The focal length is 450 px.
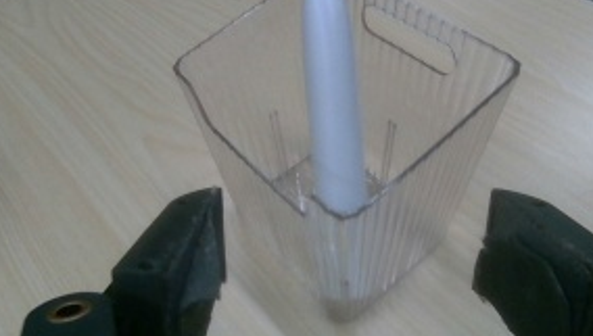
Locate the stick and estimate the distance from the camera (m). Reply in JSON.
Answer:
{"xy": [335, 94], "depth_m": 0.208}

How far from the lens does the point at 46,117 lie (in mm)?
336

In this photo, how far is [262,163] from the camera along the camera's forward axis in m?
0.266

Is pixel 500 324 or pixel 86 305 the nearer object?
pixel 86 305

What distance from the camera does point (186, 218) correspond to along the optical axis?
8.5cm

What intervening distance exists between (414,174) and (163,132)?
8.41 inches

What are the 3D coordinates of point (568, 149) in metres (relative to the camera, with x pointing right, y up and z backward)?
(0.175, 0.012, -0.284)

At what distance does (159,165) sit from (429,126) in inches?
6.83

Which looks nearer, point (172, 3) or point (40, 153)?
point (40, 153)

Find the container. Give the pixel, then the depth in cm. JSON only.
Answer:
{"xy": [414, 134], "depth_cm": 23.3}

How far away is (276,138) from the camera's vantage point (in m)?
0.262

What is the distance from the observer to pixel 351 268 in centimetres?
17.2

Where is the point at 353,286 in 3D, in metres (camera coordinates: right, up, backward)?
(0.025, -0.051, -0.191)

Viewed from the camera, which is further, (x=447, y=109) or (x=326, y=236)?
(x=447, y=109)

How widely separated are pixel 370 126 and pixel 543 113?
0.137 metres

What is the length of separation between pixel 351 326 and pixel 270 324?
41 millimetres

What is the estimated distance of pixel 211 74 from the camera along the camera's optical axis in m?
0.211

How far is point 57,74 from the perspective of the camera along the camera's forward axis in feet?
1.209

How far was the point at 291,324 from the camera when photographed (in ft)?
0.739
